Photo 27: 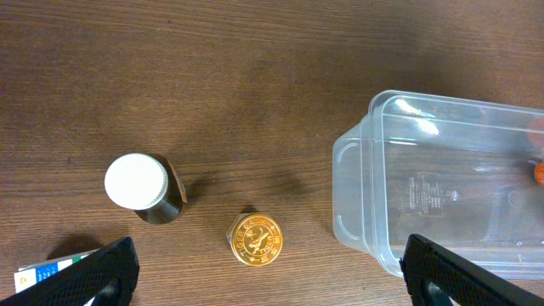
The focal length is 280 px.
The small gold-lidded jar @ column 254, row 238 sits one hundred nineteen millimetres from the gripper's fingertips.
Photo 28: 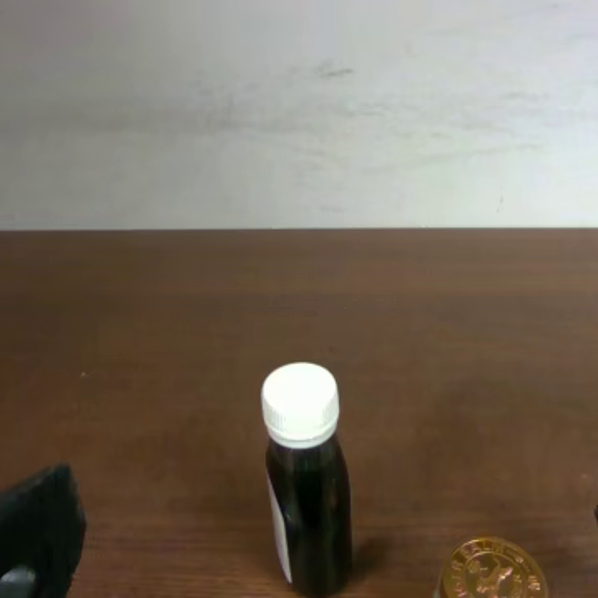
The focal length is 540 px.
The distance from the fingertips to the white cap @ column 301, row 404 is one hundred nine millimetres.
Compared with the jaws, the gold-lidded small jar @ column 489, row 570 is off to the right.
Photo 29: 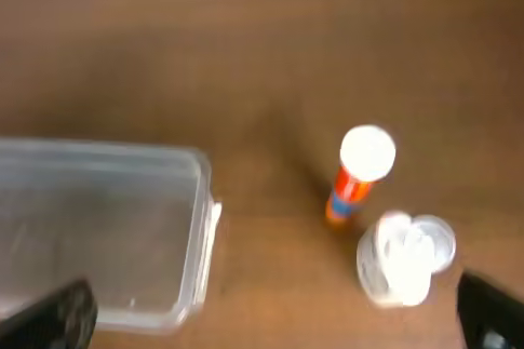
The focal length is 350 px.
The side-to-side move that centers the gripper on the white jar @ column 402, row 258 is eighty-nine millimetres right.
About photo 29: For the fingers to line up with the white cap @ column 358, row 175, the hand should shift sixty millimetres right.
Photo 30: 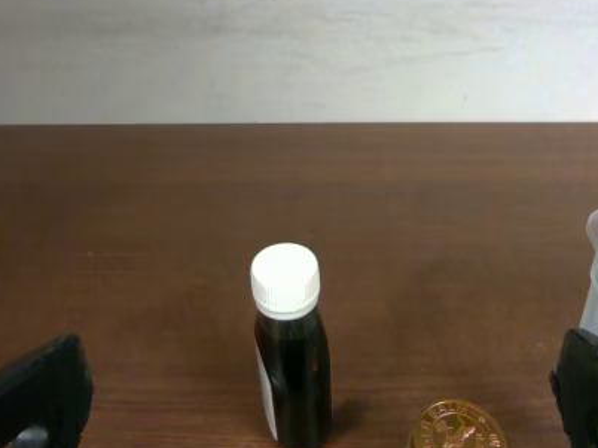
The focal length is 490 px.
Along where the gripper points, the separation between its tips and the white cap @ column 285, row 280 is ninety-five millimetres.
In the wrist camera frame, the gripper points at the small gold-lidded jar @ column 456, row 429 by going down.
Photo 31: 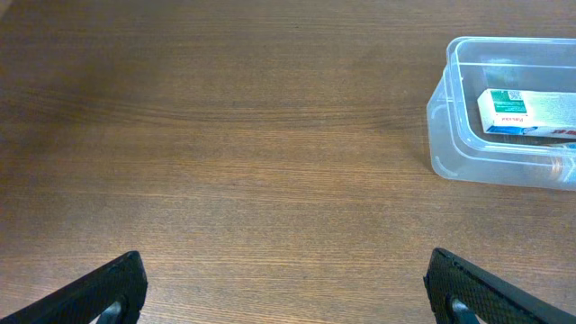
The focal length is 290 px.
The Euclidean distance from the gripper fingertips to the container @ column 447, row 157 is two hundred eighty-three millimetres.
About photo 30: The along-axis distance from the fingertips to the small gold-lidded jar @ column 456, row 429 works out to sixty-eight millimetres.
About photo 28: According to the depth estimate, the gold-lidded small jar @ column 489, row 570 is two hundred five millimetres from the camera.
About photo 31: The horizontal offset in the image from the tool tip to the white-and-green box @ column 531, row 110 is two hundred eighty-six millimetres right.
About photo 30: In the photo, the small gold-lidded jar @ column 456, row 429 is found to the right of the gripper.
